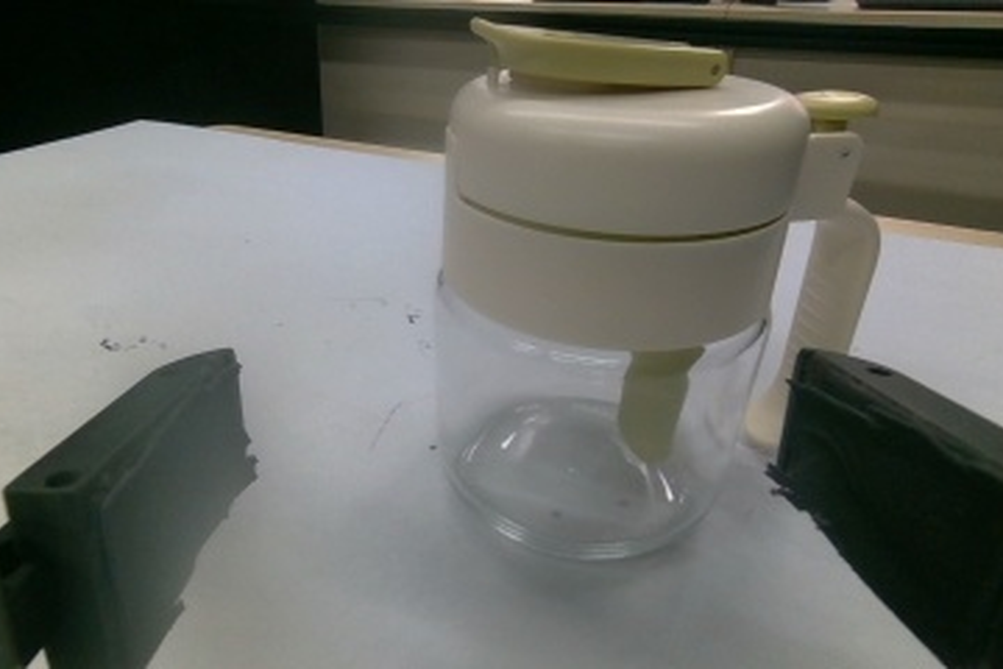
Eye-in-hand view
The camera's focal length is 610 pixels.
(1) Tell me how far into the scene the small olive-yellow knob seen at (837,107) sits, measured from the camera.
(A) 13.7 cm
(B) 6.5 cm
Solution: A
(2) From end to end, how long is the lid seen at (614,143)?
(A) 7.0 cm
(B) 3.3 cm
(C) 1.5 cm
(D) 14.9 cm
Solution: A
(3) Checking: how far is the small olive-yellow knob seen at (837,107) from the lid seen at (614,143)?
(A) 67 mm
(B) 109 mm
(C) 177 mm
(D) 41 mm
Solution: A
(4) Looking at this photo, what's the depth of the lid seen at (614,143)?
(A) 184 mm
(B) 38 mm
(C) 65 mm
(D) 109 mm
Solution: D
